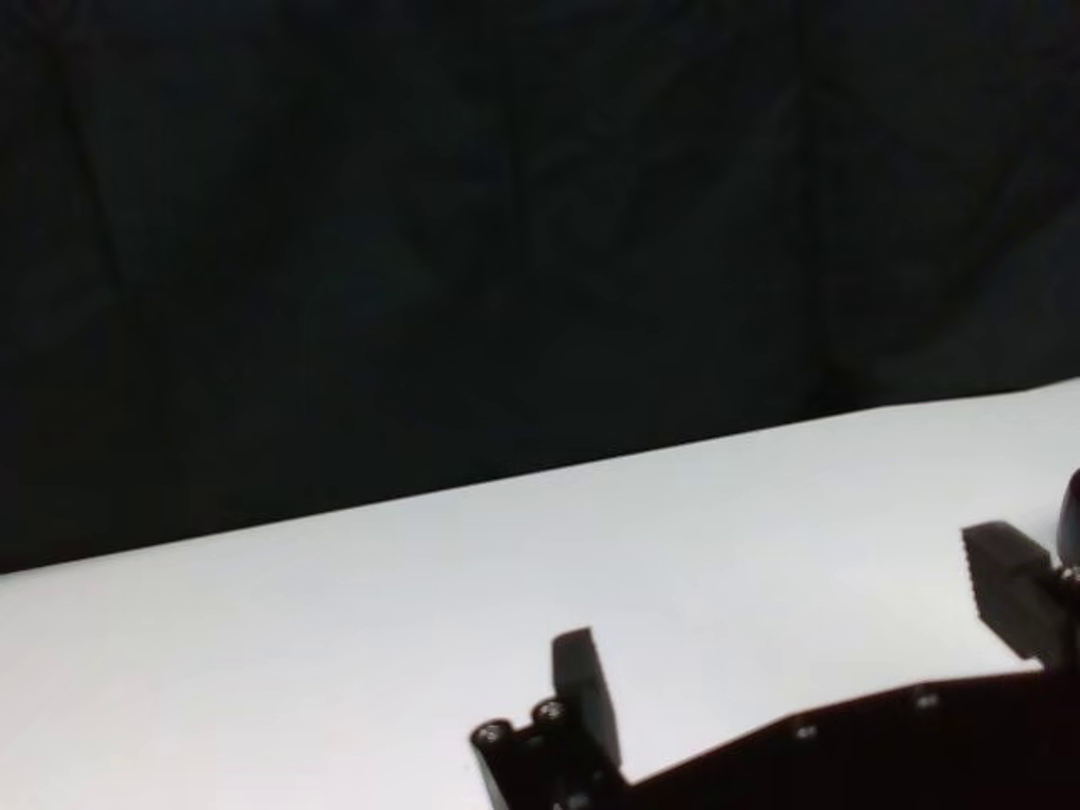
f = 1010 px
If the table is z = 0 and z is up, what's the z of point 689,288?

It's 3.6 in up.

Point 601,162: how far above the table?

Its height is 6.6 in.

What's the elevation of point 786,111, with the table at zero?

It's 6.9 in up.

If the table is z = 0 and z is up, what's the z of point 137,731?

It's 0.0 in up.

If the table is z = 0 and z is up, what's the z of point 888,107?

Its height is 6.7 in.

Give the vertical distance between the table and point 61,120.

Its height is 9.0 in.

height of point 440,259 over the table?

Its height is 5.3 in.

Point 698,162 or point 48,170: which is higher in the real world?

Point 48,170 is higher.

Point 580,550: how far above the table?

It's 0.0 in up.

